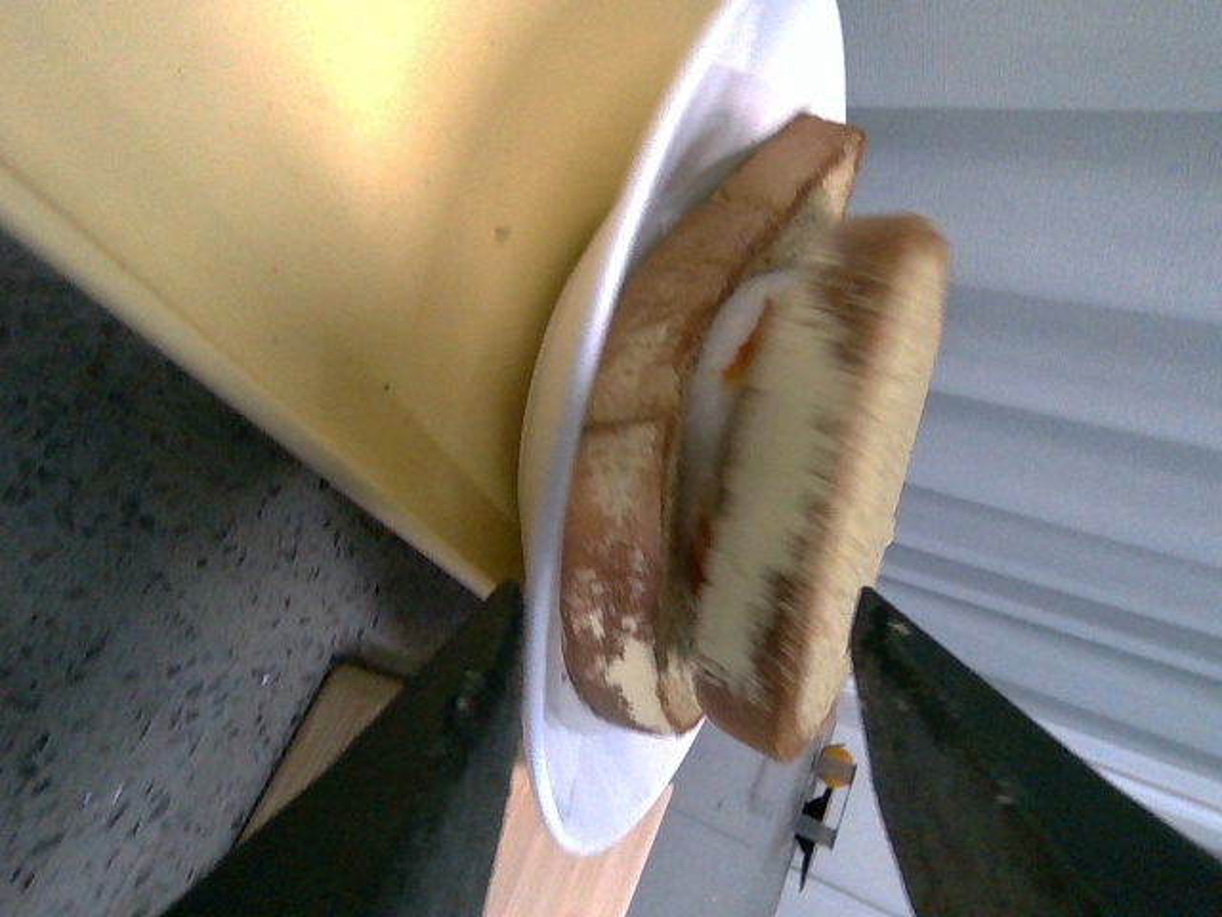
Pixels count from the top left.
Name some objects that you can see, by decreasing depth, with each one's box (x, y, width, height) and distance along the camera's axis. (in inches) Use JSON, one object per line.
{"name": "wooden cutting board", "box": [241, 665, 429, 252], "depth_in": 7.5}
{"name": "bread sandwich", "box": [561, 115, 388, 643], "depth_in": 4.6}
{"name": "yellow tray", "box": [0, 0, 716, 592], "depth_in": 4.3}

